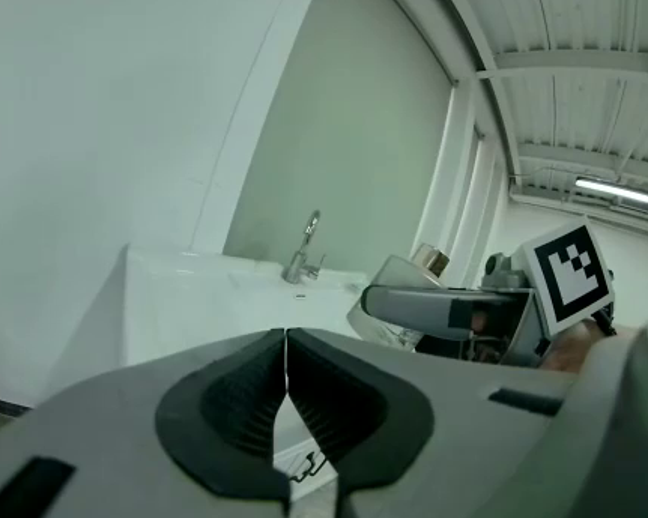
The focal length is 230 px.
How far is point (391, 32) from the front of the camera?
96.9 centimetres

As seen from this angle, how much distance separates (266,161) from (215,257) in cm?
40.9

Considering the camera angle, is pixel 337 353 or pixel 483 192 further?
pixel 483 192

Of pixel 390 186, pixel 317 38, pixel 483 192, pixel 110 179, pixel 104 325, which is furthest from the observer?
pixel 483 192

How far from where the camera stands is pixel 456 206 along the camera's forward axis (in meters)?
1.804

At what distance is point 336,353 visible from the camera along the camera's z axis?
0.090m

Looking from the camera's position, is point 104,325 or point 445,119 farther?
point 445,119

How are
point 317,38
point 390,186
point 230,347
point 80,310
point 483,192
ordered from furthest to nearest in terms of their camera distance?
1. point 483,192
2. point 390,186
3. point 317,38
4. point 80,310
5. point 230,347

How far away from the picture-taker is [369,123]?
1065 millimetres

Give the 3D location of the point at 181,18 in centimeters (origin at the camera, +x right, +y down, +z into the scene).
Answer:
(-34.1, -61.1, 30.5)

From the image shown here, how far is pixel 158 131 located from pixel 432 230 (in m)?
1.911

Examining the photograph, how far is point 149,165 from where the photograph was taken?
0.421 m

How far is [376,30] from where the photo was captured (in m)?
0.889

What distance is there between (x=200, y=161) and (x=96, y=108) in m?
0.299

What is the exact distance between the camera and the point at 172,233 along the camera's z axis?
51.9cm

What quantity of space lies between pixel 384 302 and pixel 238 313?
17.75 inches

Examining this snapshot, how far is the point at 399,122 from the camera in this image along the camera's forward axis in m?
1.242

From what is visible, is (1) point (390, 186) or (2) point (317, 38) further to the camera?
(1) point (390, 186)

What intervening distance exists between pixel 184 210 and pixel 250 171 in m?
0.313

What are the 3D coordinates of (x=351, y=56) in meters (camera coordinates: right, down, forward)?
(0.174, -0.956, 0.840)

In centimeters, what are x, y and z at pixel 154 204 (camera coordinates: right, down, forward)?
(-42.8, -12.7, 46.2)

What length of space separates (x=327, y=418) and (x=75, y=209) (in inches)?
25.83

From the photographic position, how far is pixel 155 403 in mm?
50
